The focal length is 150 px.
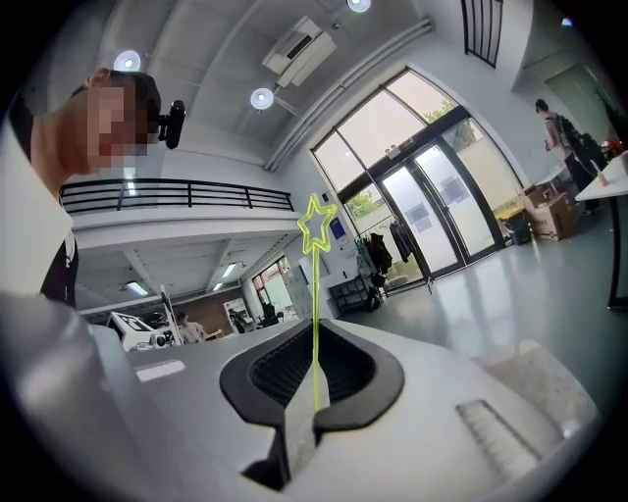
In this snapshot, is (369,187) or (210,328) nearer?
(369,187)

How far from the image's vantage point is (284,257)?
5.032 metres

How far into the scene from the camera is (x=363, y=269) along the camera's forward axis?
2.838 m

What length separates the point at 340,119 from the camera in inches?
121.52

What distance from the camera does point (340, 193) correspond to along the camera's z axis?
3.375 metres

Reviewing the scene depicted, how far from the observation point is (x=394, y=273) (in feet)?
9.528

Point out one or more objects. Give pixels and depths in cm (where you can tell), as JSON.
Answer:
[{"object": "stick", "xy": [315, 294]}, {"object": "star", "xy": [315, 224], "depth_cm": 368.4}]

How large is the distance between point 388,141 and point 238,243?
4.140 metres

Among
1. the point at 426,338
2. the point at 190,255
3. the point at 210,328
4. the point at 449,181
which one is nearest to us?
the point at 426,338

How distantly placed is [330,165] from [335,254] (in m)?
2.298

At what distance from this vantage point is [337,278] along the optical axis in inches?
131.50

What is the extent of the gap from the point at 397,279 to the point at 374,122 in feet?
11.826

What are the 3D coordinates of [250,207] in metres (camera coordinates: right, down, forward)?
(-1.465, -0.863, 3.041)

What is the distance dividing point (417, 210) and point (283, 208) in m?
3.156

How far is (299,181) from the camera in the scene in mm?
3834

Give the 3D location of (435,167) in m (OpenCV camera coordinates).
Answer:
(2.207, -1.493, 2.152)

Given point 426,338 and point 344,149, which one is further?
point 344,149

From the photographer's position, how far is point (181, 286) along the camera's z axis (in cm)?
404.0
